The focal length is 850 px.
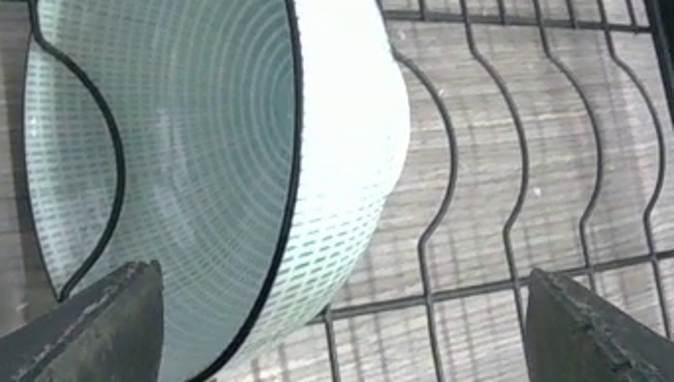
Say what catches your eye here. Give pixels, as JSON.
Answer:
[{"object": "bowl", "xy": [211, 83]}]

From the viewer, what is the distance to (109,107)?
215 millimetres

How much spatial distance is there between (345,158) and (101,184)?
93mm

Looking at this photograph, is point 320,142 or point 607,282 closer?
point 320,142

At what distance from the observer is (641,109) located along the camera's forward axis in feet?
1.158

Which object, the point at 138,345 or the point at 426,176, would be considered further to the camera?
the point at 426,176

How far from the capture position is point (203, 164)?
8.18 inches

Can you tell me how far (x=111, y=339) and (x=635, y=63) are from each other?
0.971 ft

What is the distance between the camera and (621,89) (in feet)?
1.144

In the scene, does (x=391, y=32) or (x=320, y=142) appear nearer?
(x=320, y=142)

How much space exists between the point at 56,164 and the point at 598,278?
0.203 meters

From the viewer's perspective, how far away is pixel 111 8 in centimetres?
20.8

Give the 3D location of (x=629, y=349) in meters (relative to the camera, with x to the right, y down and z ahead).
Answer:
(0.035, 0.019, 0.102)

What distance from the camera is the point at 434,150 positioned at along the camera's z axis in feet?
0.943

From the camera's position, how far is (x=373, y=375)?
0.263 m

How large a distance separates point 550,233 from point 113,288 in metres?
0.213

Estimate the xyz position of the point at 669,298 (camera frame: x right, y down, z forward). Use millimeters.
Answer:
(134, 43, 339)

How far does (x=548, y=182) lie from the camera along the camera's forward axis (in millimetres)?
314
